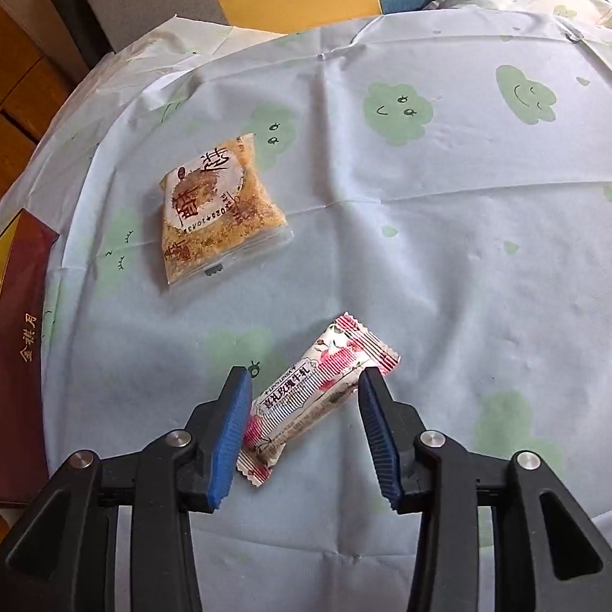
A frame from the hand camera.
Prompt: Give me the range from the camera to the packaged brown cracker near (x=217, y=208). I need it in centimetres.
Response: Looks like 17.6 cm.

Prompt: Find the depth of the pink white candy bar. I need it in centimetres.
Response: The depth is 11.7 cm.

